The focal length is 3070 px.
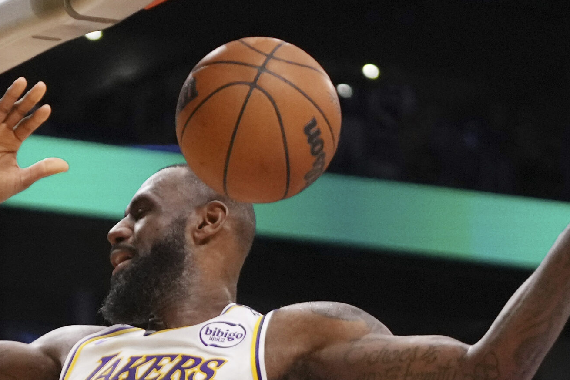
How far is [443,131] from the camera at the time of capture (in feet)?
81.6

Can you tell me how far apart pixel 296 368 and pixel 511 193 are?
1716cm

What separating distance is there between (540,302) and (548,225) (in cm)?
1844

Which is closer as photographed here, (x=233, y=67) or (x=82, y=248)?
(x=233, y=67)

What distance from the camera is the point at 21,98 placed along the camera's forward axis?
8.74 meters

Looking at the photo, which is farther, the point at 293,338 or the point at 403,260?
the point at 403,260

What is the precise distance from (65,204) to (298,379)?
1476 centimetres

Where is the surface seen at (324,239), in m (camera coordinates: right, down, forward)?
(0.31, 0.38, 23.67)

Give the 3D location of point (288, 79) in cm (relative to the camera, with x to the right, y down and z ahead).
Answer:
(1, -27, 752)

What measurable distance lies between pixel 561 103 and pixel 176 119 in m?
18.5

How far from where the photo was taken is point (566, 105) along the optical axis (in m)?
25.9

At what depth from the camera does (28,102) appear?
7.97m

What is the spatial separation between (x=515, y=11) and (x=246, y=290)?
3279mm

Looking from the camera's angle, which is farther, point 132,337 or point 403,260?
point 403,260

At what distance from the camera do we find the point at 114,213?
22.3m

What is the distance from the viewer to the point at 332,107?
298 inches

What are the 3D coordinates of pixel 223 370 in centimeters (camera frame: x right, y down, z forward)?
(-15, 45, 760)

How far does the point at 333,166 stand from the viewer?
2378cm

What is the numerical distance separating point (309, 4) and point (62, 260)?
10.2 feet

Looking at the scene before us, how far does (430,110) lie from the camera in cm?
2481

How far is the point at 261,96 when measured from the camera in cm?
736
